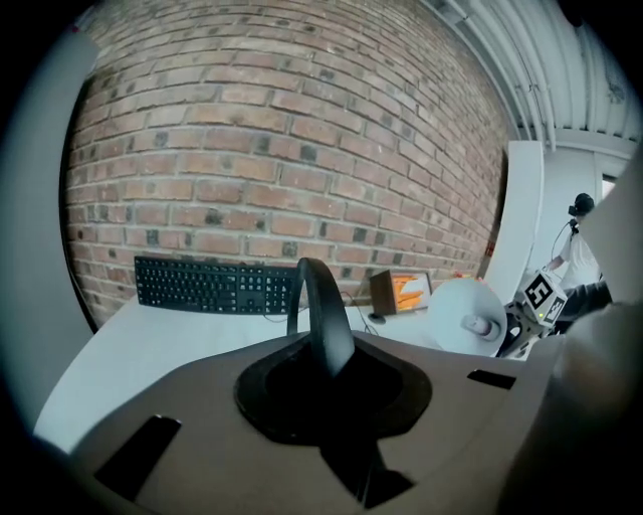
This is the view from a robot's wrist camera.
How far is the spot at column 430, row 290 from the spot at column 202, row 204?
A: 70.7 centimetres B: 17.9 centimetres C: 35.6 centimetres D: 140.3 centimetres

A

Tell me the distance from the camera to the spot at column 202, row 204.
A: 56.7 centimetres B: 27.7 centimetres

B

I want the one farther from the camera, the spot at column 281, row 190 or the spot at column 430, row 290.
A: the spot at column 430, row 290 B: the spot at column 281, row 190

A

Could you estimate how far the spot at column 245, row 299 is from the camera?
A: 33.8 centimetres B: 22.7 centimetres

A

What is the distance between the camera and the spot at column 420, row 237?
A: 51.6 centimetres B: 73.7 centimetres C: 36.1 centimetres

A

